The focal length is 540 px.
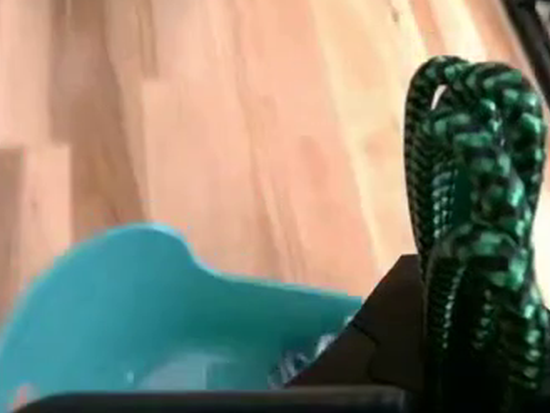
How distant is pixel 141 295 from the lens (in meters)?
0.26

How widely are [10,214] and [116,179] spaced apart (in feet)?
0.19

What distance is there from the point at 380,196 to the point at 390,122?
0.207 feet

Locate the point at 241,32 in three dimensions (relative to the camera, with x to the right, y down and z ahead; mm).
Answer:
(-24, -132, 418)

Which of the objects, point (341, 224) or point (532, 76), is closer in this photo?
point (341, 224)

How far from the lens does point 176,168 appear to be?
1.201ft

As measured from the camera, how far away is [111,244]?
22.5cm

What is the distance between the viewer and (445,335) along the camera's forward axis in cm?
7.2

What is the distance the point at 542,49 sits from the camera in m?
0.43

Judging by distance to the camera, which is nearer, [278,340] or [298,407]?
[298,407]

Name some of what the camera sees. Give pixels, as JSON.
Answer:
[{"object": "green braided USB-C cable", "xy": [475, 168]}]

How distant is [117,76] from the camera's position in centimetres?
39.2

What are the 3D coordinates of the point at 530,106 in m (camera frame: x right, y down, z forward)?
(0.037, -0.015, 0.073)

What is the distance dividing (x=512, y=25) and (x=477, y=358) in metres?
0.46

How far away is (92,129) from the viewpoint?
373mm

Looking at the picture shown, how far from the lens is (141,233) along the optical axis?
0.734 ft

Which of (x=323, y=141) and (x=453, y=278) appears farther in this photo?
(x=323, y=141)

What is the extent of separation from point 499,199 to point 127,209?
0.31m
